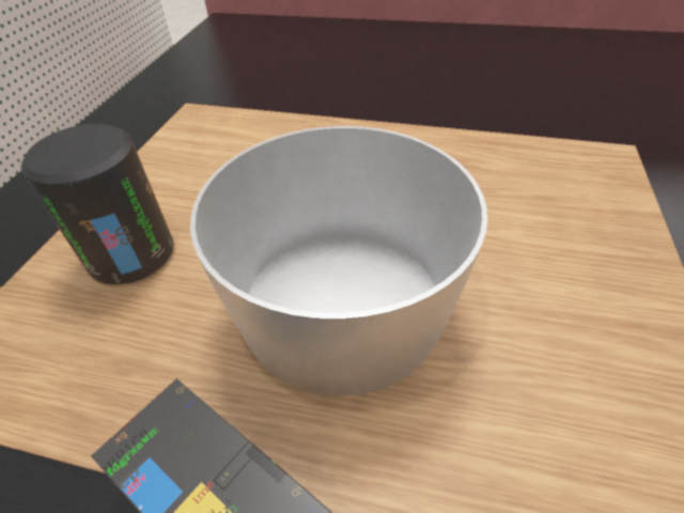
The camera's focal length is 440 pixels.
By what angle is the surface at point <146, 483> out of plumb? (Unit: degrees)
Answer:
90
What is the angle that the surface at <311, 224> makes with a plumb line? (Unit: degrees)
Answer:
8
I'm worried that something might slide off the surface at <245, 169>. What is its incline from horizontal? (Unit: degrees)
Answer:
86
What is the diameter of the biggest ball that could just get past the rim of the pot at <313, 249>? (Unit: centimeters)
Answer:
17.4
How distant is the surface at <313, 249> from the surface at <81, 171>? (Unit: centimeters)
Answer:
18.2
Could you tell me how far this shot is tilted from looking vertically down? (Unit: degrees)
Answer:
44
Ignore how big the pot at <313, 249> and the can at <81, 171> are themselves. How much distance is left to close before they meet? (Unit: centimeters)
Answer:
6.8
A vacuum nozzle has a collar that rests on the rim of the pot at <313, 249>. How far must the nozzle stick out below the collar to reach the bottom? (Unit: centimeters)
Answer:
10.0
